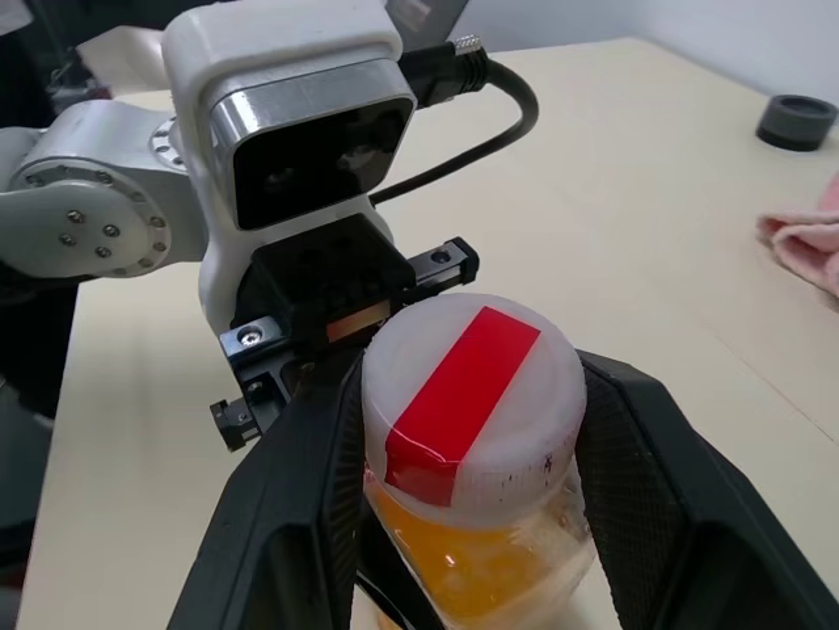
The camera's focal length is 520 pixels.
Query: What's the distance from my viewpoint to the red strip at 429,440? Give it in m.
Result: around 0.080 metres
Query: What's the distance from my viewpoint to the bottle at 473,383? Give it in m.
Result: around 0.086 metres
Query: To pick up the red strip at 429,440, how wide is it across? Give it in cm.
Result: around 1.2 centimetres
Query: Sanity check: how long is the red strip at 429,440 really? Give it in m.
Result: around 0.036 metres
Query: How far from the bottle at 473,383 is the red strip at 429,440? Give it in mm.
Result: around 12 millimetres
